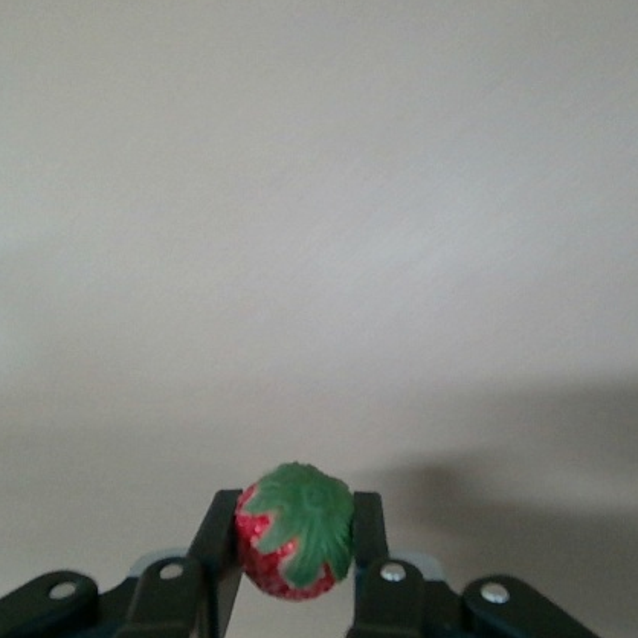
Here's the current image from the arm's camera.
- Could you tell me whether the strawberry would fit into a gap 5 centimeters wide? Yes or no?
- yes
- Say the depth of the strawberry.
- From where the picture was taken, the strawberry is about 13 centimeters away.
